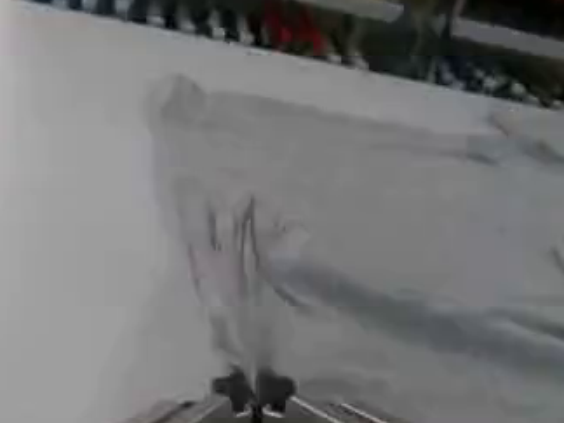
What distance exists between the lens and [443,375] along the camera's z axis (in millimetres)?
270

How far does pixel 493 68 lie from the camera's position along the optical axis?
1634mm

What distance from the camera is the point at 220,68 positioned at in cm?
53.6

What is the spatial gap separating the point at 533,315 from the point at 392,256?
0.262ft

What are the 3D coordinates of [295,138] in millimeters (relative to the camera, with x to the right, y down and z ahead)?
(8, -54, 440)

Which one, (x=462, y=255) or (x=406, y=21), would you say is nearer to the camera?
(x=462, y=255)

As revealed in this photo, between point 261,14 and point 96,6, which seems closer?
point 96,6

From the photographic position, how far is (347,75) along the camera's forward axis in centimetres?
61.9

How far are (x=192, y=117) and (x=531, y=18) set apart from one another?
1.301 metres

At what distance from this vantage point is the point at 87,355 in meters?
0.223

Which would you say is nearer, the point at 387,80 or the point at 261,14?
the point at 387,80

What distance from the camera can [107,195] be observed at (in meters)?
0.320

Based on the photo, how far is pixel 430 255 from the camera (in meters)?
0.359

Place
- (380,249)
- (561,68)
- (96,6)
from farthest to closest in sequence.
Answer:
(561,68)
(96,6)
(380,249)

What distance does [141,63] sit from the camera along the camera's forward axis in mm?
497

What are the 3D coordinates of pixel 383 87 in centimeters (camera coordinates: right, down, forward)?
(10.3, -12.7, 61.9)

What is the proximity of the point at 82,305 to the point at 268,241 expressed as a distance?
0.114 metres

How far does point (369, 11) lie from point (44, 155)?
45.64 inches

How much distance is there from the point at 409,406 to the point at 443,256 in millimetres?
146

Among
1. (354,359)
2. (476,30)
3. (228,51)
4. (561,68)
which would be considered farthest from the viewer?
(561,68)

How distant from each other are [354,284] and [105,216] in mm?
137

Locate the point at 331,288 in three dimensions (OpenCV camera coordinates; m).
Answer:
(0.025, 0.040, 0.300)

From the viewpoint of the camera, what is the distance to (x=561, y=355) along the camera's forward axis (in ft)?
0.972
